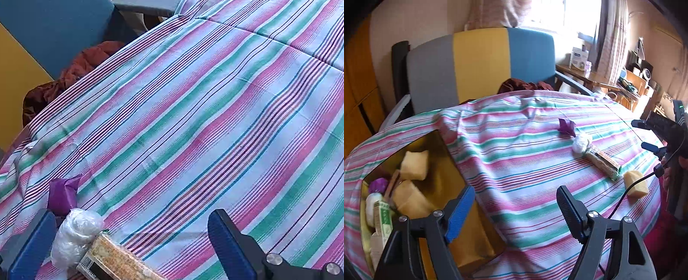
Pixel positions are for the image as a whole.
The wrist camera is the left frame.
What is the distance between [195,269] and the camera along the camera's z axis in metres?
0.18

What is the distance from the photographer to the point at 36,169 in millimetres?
346

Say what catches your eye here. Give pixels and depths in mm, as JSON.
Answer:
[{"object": "white wrapped ball", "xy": [78, 235], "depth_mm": 212}, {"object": "striped tablecloth", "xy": [268, 110], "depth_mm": 241}, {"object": "purple wrapper", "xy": [63, 195], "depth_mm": 261}]

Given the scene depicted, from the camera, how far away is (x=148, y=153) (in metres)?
0.28

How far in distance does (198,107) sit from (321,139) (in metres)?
0.15

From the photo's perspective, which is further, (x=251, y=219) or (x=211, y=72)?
(x=211, y=72)

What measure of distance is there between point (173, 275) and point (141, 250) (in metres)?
0.04

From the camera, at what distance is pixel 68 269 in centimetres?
22.0

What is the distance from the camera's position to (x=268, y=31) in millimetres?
318

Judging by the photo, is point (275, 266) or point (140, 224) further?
point (140, 224)

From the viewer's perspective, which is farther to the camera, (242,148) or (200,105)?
(200,105)

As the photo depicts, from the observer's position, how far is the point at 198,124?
0.888ft

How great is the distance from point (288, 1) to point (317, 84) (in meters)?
0.23

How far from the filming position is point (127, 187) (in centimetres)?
26.4

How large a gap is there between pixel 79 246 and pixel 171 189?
4.61 inches

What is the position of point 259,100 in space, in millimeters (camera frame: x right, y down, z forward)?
(104, -45, 255)

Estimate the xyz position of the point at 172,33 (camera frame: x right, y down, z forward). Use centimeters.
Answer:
(0.7, -21.4, 43.0)

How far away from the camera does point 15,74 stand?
27.92 inches
